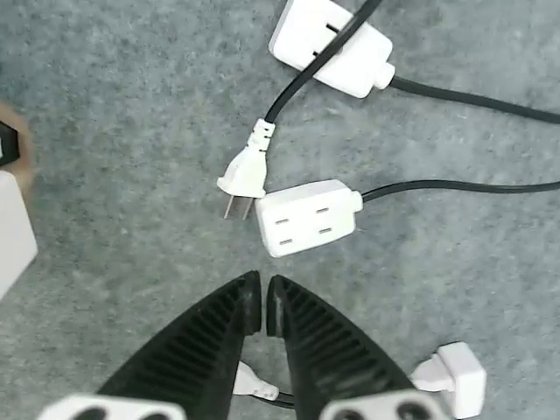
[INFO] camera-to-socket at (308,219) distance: 202 mm.
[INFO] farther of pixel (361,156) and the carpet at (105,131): Pixel (361,156).
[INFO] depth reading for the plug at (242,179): 202 mm.
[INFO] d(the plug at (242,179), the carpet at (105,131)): 69 mm.
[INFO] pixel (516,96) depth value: 210 mm.
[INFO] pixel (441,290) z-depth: 262 mm.
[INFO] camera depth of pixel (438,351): 287 mm.
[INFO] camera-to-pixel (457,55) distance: 195 mm.
